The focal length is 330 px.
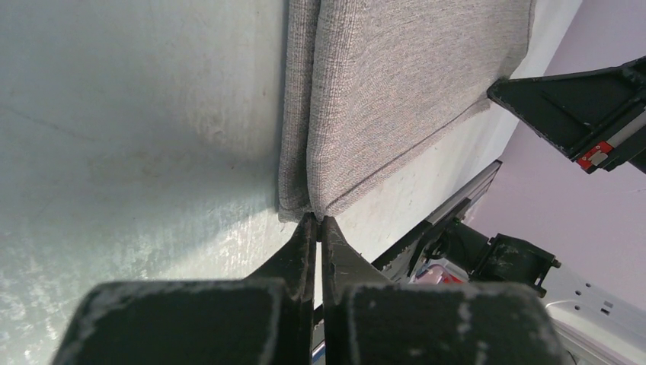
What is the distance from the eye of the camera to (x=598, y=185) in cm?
62.8

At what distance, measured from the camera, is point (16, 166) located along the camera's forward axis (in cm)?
7.1

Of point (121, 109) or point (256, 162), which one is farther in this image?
point (256, 162)

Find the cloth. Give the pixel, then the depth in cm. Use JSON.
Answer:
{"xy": [410, 92], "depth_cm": 17.4}

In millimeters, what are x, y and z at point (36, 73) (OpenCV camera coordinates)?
(-59, -23, 66)

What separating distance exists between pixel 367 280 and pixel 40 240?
0.271 feet

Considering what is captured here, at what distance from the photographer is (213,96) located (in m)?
0.100

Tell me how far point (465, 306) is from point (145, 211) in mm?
98

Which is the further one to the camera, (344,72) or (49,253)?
(344,72)

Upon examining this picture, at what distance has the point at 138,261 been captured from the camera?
108 millimetres

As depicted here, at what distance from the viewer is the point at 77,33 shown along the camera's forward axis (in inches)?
2.68

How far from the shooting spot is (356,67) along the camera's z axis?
0.126 metres

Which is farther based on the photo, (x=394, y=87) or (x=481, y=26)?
(x=481, y=26)

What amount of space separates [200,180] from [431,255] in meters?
0.437

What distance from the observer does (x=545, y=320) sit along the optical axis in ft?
0.105

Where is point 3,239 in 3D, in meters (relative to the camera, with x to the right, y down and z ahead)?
(-0.075, 0.013, 0.076)

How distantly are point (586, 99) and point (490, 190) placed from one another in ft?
1.881

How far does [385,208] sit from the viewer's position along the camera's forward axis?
277mm
